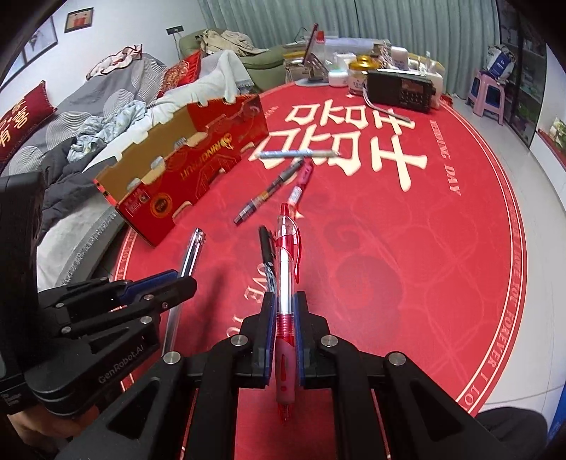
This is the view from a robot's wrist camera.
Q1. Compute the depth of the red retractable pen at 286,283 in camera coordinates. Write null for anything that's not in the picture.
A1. Looks like 4.8 inches.

